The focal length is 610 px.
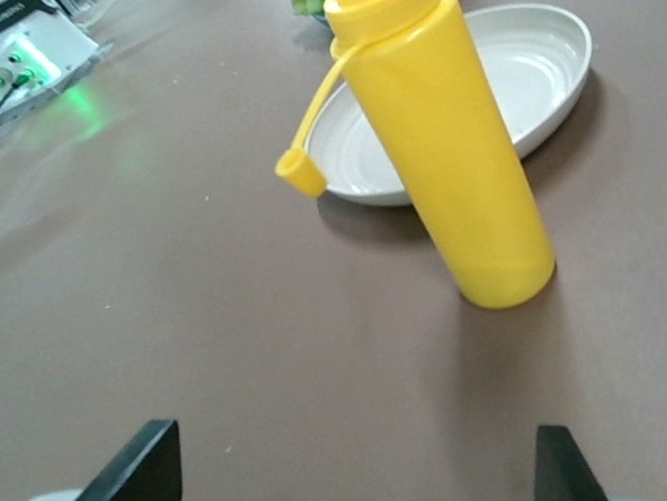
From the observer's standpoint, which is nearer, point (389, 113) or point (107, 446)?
point (389, 113)

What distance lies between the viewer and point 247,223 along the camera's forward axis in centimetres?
43.7

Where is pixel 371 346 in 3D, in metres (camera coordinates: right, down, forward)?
(0.019, 0.046, 0.295)

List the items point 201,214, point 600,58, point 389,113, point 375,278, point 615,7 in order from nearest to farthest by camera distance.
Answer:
point 389,113 < point 375,278 < point 600,58 < point 615,7 < point 201,214

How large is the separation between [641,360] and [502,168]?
0.291 ft

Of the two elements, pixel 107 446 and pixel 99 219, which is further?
pixel 99 219

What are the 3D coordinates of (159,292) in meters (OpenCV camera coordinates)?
(-0.117, 0.028, 0.430)

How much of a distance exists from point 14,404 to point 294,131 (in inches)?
10.84

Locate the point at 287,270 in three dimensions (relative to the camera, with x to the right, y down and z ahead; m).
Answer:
(-0.026, 0.012, 0.374)

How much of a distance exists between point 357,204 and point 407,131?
171mm

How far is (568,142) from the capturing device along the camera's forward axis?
32.3cm

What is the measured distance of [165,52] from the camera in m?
0.900

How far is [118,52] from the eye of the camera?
1047 mm

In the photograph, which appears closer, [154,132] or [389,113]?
[389,113]

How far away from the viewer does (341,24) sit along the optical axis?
0.196 m

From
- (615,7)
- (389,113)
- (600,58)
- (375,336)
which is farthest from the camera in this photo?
(615,7)

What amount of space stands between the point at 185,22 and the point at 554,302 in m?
0.878

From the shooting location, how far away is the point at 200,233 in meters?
0.462

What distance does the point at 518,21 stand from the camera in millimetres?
418

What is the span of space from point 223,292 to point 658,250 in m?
0.253

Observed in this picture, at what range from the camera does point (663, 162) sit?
27.8 centimetres

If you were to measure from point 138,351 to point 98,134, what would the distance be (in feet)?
1.494

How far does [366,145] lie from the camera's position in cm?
41.7
